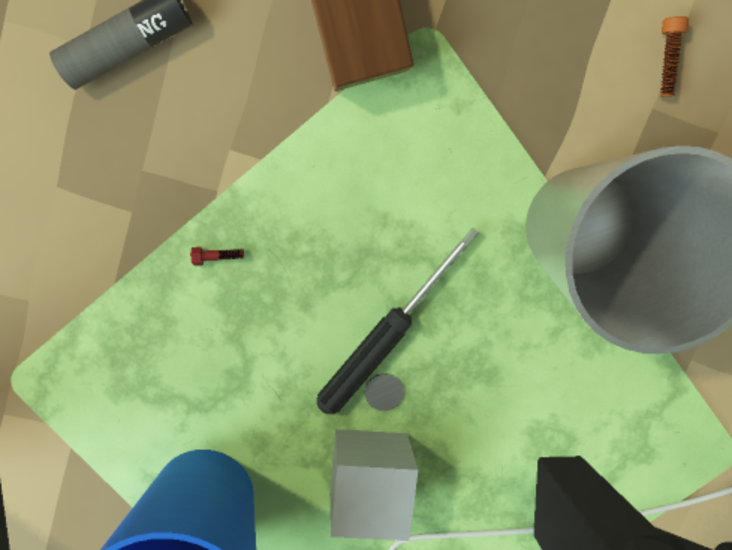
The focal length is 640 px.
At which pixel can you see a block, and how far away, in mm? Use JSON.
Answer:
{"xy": [371, 486], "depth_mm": 352}

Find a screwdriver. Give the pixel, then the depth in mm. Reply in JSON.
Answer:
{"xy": [380, 340], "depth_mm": 365}

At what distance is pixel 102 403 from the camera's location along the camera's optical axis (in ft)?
1.236

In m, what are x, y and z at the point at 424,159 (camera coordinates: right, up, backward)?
(0.032, 0.064, -0.360)

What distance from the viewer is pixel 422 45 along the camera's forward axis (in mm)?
347

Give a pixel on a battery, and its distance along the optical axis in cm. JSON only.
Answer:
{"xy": [122, 38], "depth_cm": 31.7}

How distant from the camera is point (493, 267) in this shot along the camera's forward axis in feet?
1.234

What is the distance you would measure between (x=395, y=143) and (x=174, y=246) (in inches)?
5.38

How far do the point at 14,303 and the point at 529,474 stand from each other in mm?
327

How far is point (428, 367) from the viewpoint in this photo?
38.7 centimetres

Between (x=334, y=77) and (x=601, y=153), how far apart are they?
158 mm

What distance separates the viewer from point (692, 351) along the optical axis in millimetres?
398

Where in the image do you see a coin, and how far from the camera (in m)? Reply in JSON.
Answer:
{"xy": [383, 391], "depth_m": 0.386}

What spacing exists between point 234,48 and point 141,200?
0.096 m

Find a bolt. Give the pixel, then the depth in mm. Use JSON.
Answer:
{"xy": [214, 255], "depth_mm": 355}

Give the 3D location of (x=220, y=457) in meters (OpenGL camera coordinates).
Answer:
(-0.087, -0.110, -0.381)

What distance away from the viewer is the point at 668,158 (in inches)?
11.30

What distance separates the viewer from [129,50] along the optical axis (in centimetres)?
32.2

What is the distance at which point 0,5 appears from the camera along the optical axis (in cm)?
32.9
